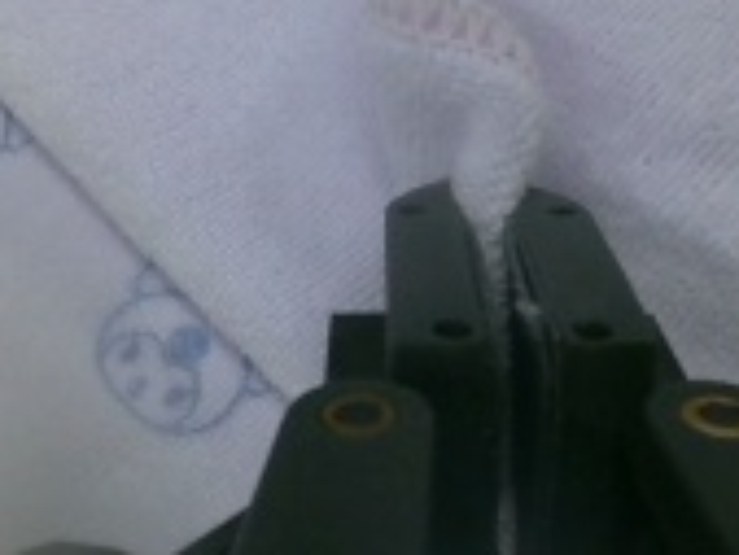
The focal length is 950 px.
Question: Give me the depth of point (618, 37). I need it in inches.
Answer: 4.9 inches

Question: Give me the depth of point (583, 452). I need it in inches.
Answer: 3.1 inches

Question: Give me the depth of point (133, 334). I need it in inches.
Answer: 5.6 inches

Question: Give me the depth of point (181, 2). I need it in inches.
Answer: 6.4 inches

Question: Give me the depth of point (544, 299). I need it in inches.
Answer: 3.3 inches

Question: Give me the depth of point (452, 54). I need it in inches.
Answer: 4.8 inches

